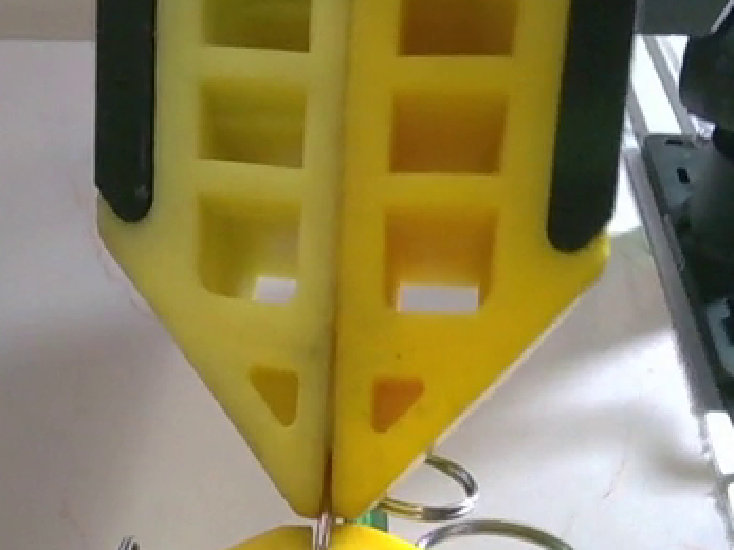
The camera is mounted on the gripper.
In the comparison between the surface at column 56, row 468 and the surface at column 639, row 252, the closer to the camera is the surface at column 56, row 468.
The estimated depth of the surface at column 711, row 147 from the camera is 41 centimeters.
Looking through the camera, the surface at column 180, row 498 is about 34 centimeters away.
